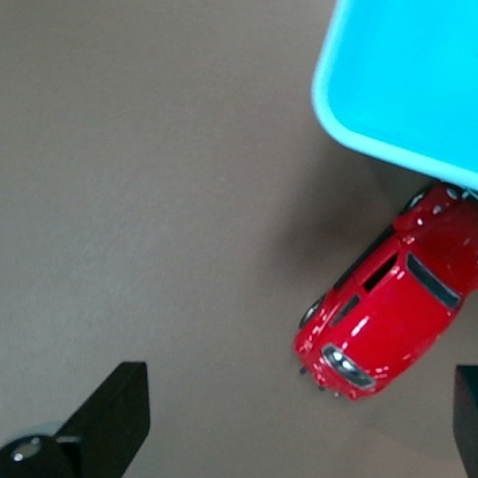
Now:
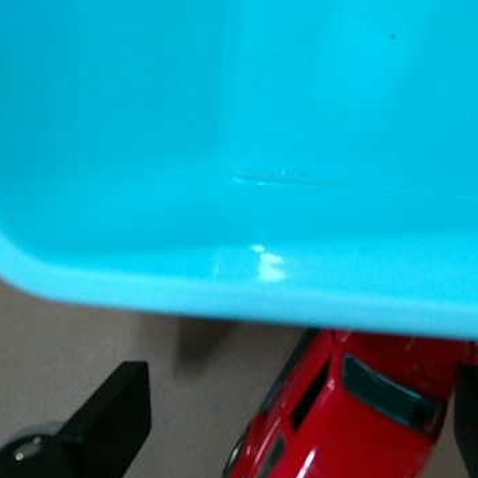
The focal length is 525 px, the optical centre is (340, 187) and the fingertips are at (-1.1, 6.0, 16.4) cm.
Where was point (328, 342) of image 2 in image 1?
[397, 243]
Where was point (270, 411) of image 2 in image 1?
[345, 283]
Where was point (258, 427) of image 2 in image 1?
[333, 294]
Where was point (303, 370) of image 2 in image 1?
[376, 258]
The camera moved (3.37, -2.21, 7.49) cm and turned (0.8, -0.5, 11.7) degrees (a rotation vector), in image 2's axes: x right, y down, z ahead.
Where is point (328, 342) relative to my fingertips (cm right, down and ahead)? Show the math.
Match in image 1: (397, 243)
Lens distortion: small
Without the rotation = (397, 243) rotated by (-0.8, 0.5, -11.7) degrees = (413, 237)
Disparity in y = 237 − 342 = -105 px
Pixels from centre = 237 − 187 = 50 px
Depth = (focal length × move down − pixels from centre × move ahead) / disparity = (525 × (-2.21) − 50 × 7.49) / (-105) = (-1160.25 − 374.5) / (-105) = -1534.75 / (-105) = 14.6 cm
Right of the camera = (x − centre x) × depth / focal length = (328 − 340) × 14.6 / 525 = -0.3 cm
Down from the camera = (y − centre y) × depth / focal length = (342 − 187) × 14.6 / 525 = 4.3 cm
From the fingertips = (right, down, depth) − fingertips = (-0.3, 4.3, 14.6) − (-1.1, 6.0, 16.4) = (0.8, -1.7, -1.8) cm
Would the fingertips close on that exact spot? no
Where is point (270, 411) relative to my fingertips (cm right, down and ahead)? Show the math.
Match in image 1: (345, 283)
Lens distortion: small
Without the rotation = (345, 283) rotated by (-0.8, 0.5, -11.7) degrees = (370, 287)
Disparity in y = 287 − 411 = -124 px
Pixels from centre = 287 − 187 = 100 px
Depth = (focal length × move down − pixels from centre × move ahead) / disparity = (525 × (-2.21) − 100 × 7.49) / (-124) = (-1160.25 − 749) / (-124) = -1909.25 / (-124) = 15.4 cm
Right of the camera = (x − centre x) × depth / focal length = (270 − 340) × 15.4 / 525 = -2.1 cm
Down from the camera = (y − centre y) × depth / focal length = (411 − 187) × 15.4 / 525 = 6.6 cm
From the fingertips = (right, down, depth) − fingertips = (-2.1, 6.6, 15.4) − (-1.1, 6.0, 16.4) = (-1.0, 0.6, -1.0) cm
Would the fingertips close on that exact spot? yes
